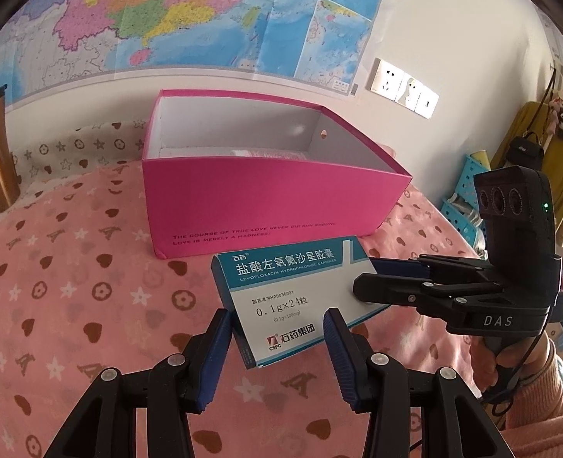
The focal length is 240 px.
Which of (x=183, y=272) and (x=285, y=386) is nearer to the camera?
(x=285, y=386)

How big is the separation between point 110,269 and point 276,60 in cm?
40.4

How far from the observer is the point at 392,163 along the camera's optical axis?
0.951ft

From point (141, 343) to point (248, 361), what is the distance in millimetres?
100

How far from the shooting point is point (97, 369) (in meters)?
0.113

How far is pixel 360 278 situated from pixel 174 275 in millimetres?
158

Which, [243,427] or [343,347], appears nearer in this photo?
[343,347]

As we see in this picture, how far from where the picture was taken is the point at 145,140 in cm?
16.4

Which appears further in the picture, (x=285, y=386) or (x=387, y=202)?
(x=387, y=202)

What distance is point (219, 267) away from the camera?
0.409 feet

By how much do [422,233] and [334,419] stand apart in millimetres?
347

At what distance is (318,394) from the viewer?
14.8 centimetres

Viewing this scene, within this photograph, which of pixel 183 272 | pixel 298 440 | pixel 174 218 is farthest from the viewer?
pixel 183 272

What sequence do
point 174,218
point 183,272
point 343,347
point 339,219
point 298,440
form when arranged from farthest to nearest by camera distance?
point 339,219
point 183,272
point 174,218
point 298,440
point 343,347

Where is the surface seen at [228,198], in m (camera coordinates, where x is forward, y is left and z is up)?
(0.191, 0.043, 0.025)

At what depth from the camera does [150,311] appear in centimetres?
16.5

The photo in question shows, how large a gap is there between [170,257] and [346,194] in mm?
188

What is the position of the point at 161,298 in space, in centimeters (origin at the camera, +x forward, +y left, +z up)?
(17.7, 10.2, -5.7)

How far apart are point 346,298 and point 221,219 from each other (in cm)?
12.4

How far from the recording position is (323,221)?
26.0 centimetres

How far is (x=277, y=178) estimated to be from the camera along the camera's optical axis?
7.68 inches

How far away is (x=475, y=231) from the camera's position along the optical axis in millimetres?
688

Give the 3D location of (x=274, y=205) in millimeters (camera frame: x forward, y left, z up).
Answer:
(216, 6, 21)
